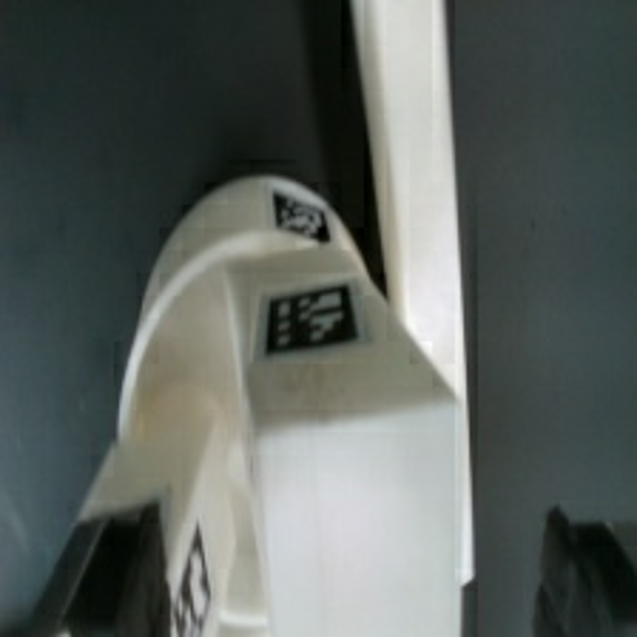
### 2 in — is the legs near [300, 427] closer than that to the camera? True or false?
False

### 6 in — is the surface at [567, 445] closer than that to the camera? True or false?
False

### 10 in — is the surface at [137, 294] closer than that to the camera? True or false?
True

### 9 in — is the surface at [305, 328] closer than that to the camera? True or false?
True

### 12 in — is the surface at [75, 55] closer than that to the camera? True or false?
True

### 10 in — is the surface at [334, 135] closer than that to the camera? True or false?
True

